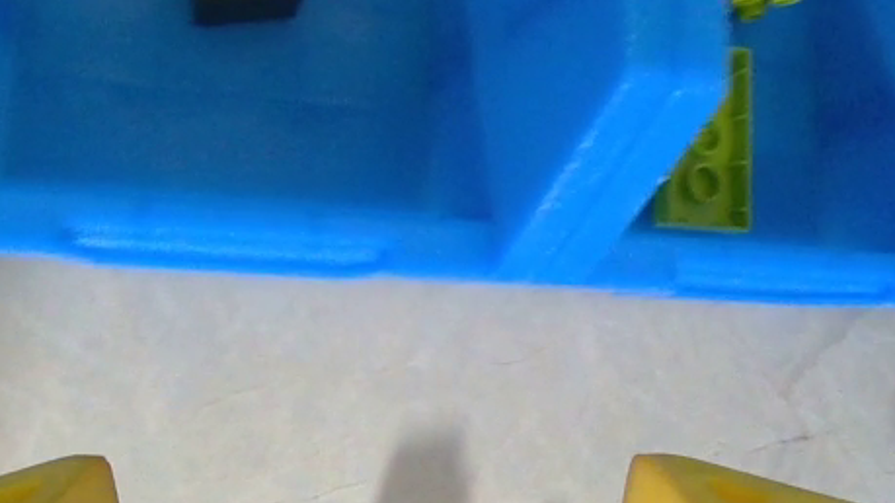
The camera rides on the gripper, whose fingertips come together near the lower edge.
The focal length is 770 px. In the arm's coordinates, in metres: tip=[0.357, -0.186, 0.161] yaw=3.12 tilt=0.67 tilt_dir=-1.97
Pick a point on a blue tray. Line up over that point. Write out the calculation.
Blue tray: at (238, 229)
Where the gripper would land: (234, 405)
Error right in the picture ≈ -0.007 m
Error up in the picture ≈ 0.044 m
Picture right, in the arm's axes = (cos(yaw), sin(yaw)) = (cos(3.12), sin(3.12)) = (-1.000, 0.022)
Picture up, in the arm's axes = (-sin(yaw), cos(yaw)) = (-0.022, -1.000)
Move = error right · picture right + error up · picture up = -0.007 · (-1.000, 0.022) + 0.044 · (-0.022, -1.000) = (0.006, -0.044) m
Goal = tip + move = (0.357, -0.186) + (0.006, -0.044) = (0.363, -0.230) m
Distance to move = √(0.006² + (-0.044)²) = 0.044 m
Already lined up (within 0.02 m)? 0.044 ≥ 0.02, so no
